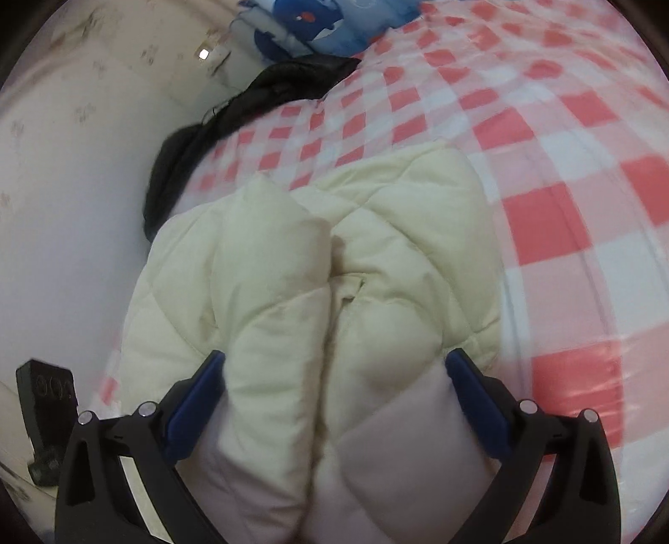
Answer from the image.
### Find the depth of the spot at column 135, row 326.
around 0.130 metres

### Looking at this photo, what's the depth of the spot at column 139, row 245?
around 0.621 metres

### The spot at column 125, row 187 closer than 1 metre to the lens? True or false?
true

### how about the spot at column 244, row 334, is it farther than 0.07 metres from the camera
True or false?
true

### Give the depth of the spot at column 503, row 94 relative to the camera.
around 0.198 metres

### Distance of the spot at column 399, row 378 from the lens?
around 0.098 metres

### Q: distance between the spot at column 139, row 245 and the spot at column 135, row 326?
around 0.685 metres

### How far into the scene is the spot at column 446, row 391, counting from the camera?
around 0.095 metres

